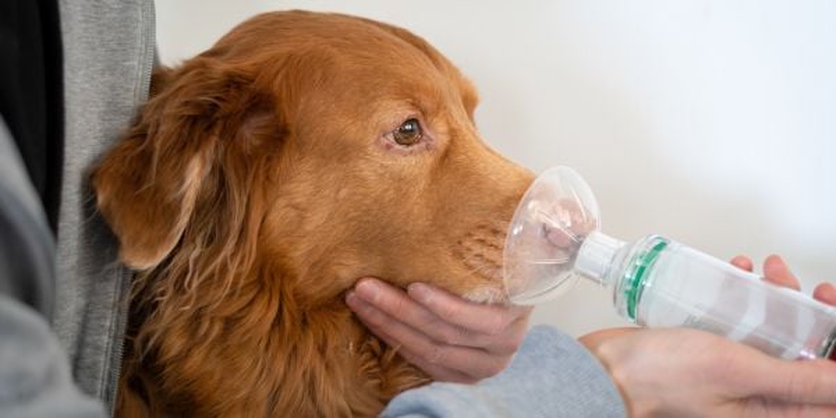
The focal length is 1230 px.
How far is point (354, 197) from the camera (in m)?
0.68
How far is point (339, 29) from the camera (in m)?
0.70
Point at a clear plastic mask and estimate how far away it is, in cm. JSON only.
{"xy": [548, 236], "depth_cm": 66.0}
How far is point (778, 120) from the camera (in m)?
0.79
